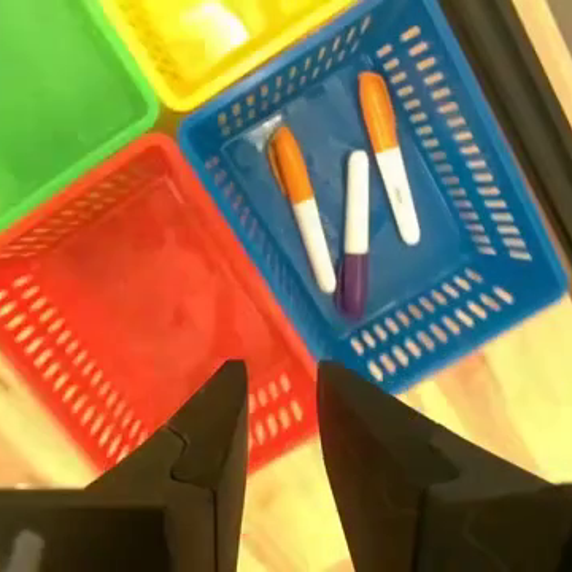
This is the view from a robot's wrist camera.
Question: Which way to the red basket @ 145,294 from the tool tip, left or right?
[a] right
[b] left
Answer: b

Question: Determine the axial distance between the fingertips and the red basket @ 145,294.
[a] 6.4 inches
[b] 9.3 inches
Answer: a

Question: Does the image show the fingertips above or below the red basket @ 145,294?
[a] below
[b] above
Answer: a

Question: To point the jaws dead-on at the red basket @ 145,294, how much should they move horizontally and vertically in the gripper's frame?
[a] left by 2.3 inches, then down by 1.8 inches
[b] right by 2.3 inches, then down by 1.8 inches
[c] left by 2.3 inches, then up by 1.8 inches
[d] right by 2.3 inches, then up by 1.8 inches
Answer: a

